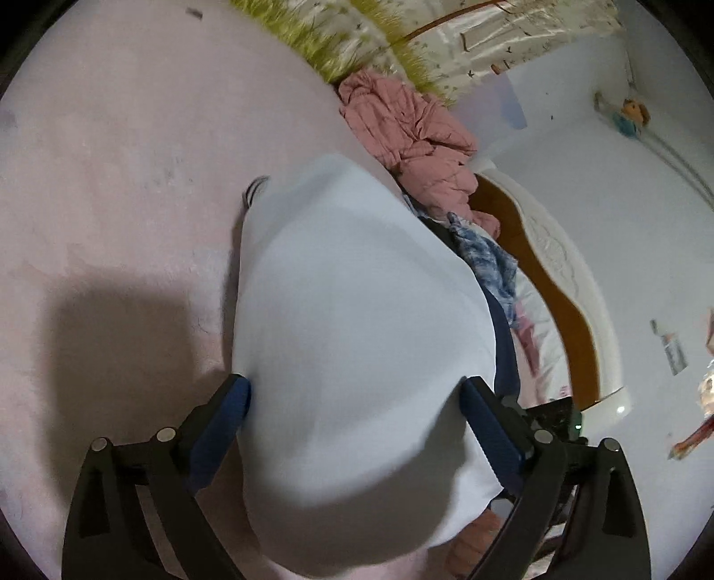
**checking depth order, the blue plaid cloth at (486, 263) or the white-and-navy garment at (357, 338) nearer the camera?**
The white-and-navy garment.

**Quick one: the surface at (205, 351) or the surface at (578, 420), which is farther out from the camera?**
The surface at (578, 420).

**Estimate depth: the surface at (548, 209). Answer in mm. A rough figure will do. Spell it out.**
One thousand thirty-nine millimetres.

